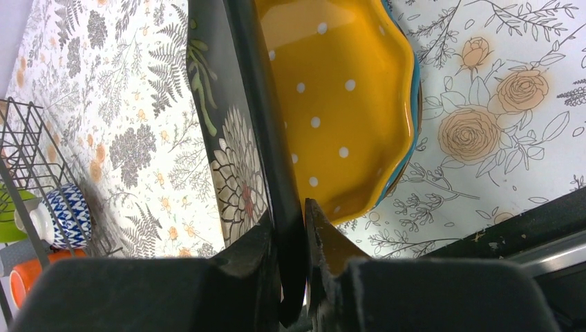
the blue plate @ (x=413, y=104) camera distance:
17.8 centimetres
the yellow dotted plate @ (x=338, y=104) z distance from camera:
21.2 centimetres
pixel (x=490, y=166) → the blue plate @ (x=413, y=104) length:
8.2 centimetres
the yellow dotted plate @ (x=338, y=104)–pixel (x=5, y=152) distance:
95.3 centimetres
